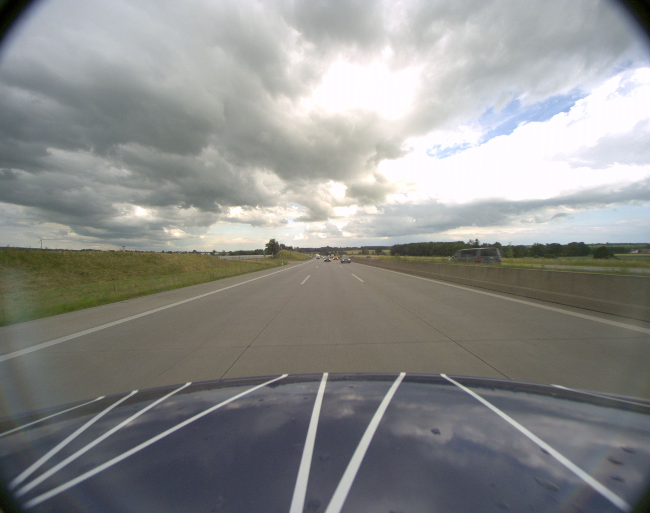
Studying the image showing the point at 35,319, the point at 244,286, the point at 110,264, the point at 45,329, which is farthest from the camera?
the point at 110,264

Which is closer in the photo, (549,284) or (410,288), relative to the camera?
(549,284)

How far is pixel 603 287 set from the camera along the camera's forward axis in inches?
212

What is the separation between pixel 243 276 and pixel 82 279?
21.0 meters

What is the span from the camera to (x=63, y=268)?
25.7m

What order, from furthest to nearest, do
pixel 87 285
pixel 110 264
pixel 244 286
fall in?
1. pixel 110 264
2. pixel 87 285
3. pixel 244 286

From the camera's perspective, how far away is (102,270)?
29153 mm

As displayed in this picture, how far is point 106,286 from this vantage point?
2403 centimetres

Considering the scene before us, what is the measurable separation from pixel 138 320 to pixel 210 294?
4132 mm

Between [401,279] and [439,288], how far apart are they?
3932 mm

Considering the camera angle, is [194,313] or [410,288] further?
[410,288]

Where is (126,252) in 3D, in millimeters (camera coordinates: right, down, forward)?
(-36240, -1212, 41398)

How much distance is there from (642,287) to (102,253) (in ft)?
166

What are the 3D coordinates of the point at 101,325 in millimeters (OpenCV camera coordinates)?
(-5975, 1779, 6080)

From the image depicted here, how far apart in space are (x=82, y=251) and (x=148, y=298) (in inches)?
1403

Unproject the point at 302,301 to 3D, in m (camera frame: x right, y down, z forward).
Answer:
(-0.87, 1.58, 8.45)

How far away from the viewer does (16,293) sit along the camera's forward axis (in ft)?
64.1

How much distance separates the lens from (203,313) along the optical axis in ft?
23.4

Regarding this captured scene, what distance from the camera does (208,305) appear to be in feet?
27.4

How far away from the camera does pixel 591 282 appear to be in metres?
5.66

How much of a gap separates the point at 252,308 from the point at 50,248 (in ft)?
123

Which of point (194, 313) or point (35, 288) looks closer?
point (194, 313)

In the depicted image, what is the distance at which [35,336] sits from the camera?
17.6ft
